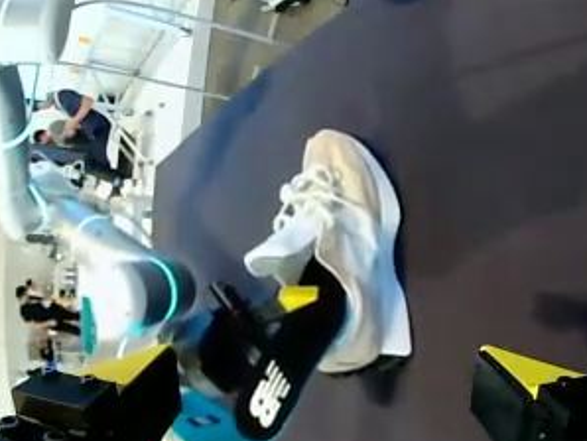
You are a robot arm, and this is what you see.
Query: Along the viewing direction, how far away is pixel (284, 6)?
Result: Pixel (284, 6) appears at a camera distance of 223.2cm.
Query: does the camera sit more than 500cm from pixel (190, 0)
Result: no
Query: i need the depth for pixel (95, 58)
Result: The distance between the lens and pixel (95, 58) is 376.4cm.
Query: What's the as-the-crow-flies distance from pixel (95, 58) to pixel (211, 319)?
Result: The direct distance between pixel (95, 58) and pixel (211, 319) works out to 425.4cm.
Query: When you look at this photo, can you tell me which of the two, pixel (296, 337) or pixel (211, 319), is positioned farther away from the camera that took it?
Result: Of pixel (296, 337) and pixel (211, 319), the one with the larger depth is pixel (211, 319).
Query: What is the depth value of pixel (361, 268)?
Result: The z-distance from the camera to pixel (361, 268) is 42.0cm.
Query: Could you tell me how far apart pixel (296, 337) and pixel (190, 0) really are?
Result: The straight-line distance between pixel (296, 337) and pixel (190, 0) is 364.0cm.
Query: From where this photo was taken, how far away is pixel (440, 390)?
Result: Judging by eye, pixel (440, 390) is 38.7cm from the camera.
